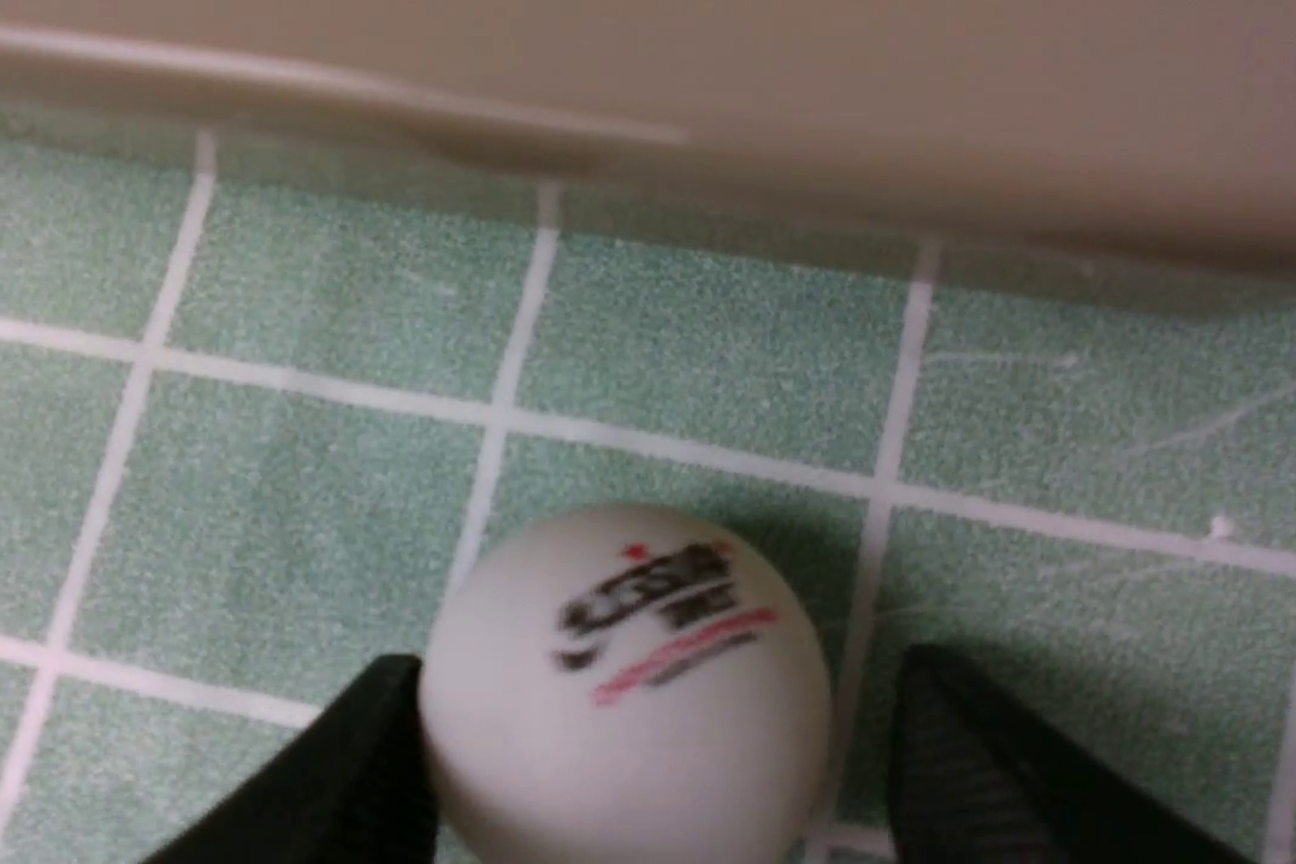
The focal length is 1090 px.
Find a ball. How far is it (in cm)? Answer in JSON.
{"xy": [623, 685], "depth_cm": 9.5}
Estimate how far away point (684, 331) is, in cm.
14.3
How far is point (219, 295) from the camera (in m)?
0.149
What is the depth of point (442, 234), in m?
0.148
